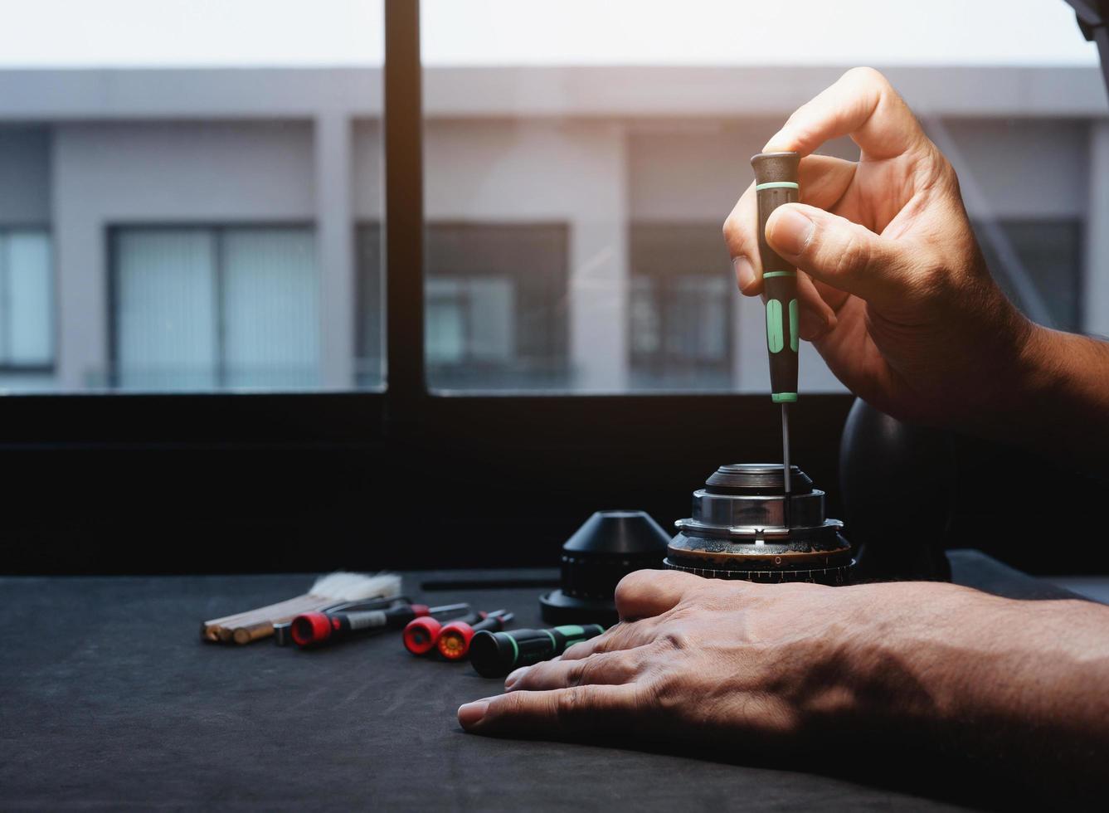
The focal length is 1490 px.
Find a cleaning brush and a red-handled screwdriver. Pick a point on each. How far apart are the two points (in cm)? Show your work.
Cleaning brush: at (299, 606), depth ≈ 106.1 cm
Red-handled screwdriver: at (361, 621), depth ≈ 100.4 cm
Gap across the image ≈ 5.2 cm
Depth gap = 106.1 - 100.4 = 5.7 cm
Straight-line distance = √(gap across the image² + depth gap²) = √(5.2² + 5.7²) = 7.7 cm
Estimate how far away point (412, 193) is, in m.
1.40
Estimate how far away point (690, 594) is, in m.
0.84
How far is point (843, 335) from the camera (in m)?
1.05
